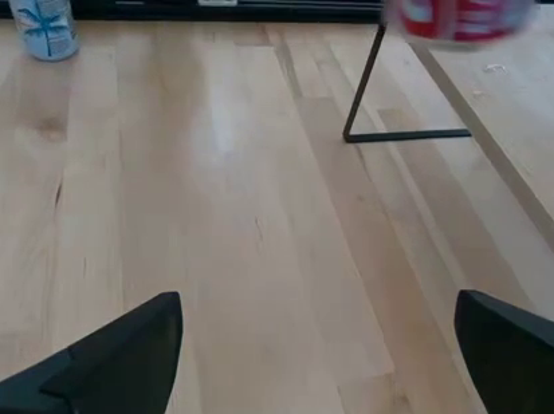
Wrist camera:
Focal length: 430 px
My fingers vs the thin black leg at (435, 133): how far apart, left to right?
Right 16.8 centimeters

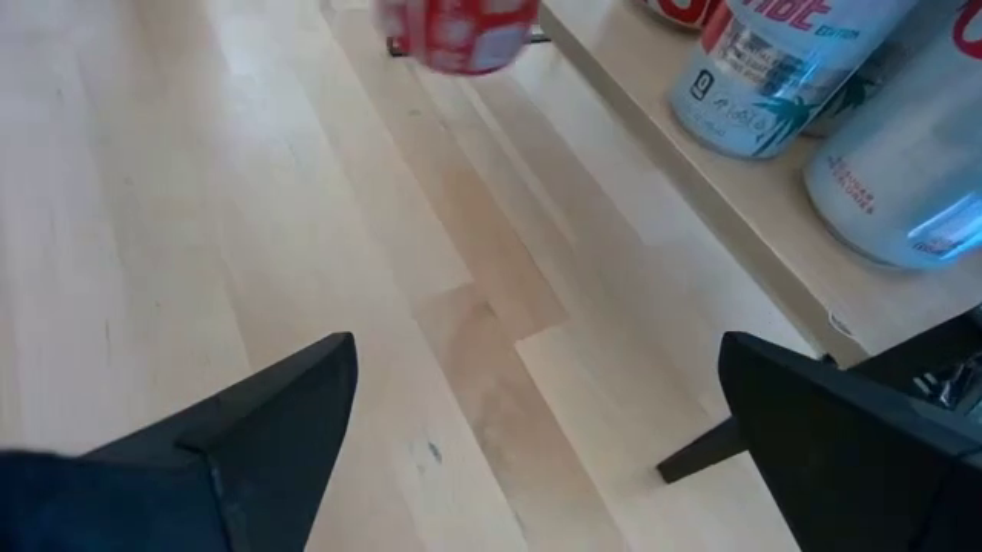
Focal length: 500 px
My fingers vs the white can at (895, 170): how far apart, left to right?
Right 12.9 centimeters

